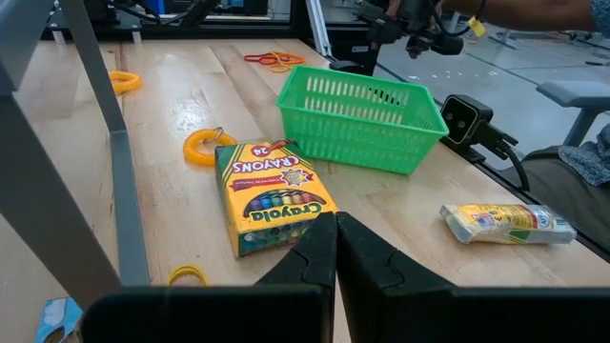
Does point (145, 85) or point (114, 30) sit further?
point (114, 30)

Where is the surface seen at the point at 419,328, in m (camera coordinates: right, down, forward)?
(0.016, 0.021, 0.043)

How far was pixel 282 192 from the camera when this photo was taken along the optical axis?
0.736 feet

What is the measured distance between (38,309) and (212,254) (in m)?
0.093

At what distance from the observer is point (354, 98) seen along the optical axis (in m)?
0.360

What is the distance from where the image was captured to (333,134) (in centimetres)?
28.3

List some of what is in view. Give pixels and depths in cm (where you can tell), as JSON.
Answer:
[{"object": "yellow coil", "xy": [203, 146], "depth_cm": 30.1}, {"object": "crayon box", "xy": [272, 195], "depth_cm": 22.0}, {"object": "yellow packet", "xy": [505, 221], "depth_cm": 23.7}, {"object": "green basket", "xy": [362, 113]}]

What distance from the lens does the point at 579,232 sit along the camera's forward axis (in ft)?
0.885

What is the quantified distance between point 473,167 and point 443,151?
3.7 cm

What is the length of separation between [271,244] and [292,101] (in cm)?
17.3

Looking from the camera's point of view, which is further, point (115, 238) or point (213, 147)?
point (213, 147)

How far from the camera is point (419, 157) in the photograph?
28.6cm

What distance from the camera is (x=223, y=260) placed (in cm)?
20.4

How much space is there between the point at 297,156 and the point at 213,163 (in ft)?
0.259

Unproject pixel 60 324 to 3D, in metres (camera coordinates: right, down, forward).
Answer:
(-0.125, 0.076, 0.155)

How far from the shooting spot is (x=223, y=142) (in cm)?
30.6

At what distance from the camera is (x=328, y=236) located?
0.084 m

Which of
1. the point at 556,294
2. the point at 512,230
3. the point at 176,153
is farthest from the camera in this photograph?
the point at 176,153
